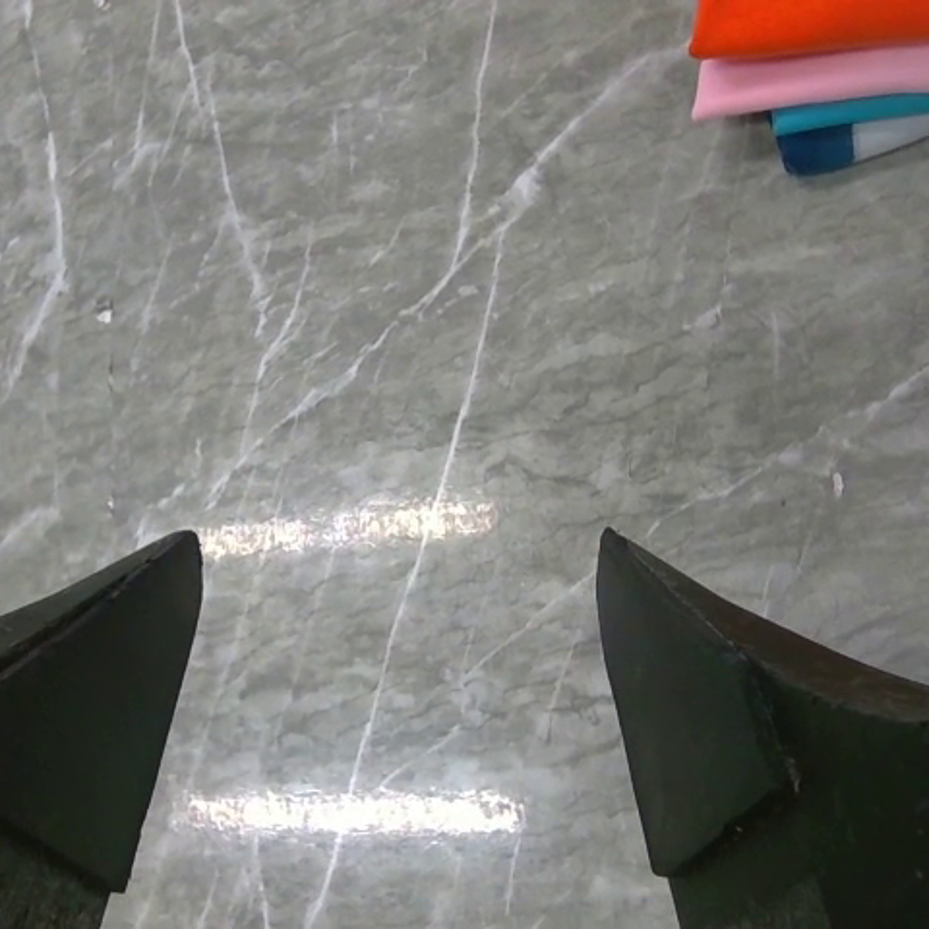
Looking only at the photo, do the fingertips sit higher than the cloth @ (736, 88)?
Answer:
no
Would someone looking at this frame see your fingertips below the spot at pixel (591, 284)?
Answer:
yes
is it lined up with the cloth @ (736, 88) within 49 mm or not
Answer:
no
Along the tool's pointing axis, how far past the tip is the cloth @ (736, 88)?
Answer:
about 20.8 cm
